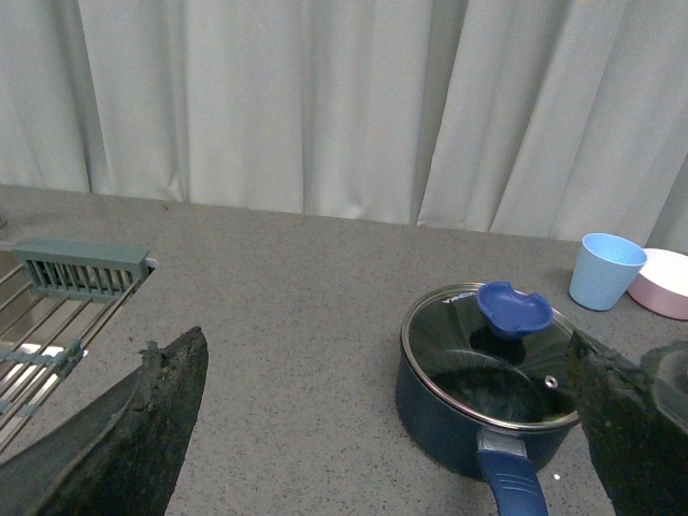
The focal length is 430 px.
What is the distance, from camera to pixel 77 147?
2.393 ft

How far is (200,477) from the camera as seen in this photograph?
34.7cm

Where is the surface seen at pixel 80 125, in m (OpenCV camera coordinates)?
(-0.444, -0.236, 0.717)

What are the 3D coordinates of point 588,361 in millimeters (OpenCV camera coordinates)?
(52, 20, 89)

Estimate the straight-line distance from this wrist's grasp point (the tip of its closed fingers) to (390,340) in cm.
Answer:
40.3

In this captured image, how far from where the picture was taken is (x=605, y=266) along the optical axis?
1.720ft

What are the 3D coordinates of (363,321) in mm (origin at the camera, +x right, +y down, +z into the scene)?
(25, 69, 520)

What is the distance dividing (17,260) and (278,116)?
0.438m

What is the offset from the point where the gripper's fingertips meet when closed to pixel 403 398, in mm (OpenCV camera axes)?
(44, 101, 281)

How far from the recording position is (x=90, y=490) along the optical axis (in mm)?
61

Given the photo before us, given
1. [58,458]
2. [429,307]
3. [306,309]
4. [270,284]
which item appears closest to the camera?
[58,458]

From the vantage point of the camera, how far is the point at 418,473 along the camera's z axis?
36.2 centimetres

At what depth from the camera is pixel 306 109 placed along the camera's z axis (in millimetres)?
653

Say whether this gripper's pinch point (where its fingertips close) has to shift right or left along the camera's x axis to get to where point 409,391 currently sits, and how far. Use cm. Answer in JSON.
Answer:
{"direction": "right", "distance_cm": 4.6}

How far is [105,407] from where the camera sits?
0.233 feet

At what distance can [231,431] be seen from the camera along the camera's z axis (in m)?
0.382

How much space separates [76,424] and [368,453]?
34.2cm

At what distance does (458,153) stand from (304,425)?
456mm

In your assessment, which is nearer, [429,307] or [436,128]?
[429,307]

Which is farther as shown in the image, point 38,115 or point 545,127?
point 38,115

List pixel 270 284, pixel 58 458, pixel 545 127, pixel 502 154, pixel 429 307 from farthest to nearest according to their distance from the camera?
pixel 502 154, pixel 545 127, pixel 270 284, pixel 429 307, pixel 58 458

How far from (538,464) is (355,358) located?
19.8cm

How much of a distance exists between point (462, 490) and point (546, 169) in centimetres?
49.3

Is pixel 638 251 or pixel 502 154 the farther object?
pixel 502 154

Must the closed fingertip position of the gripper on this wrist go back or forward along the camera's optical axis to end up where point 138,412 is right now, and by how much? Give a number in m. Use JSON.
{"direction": "back", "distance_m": 0.031}

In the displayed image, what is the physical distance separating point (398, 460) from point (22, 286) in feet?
1.979

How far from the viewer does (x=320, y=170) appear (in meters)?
0.705
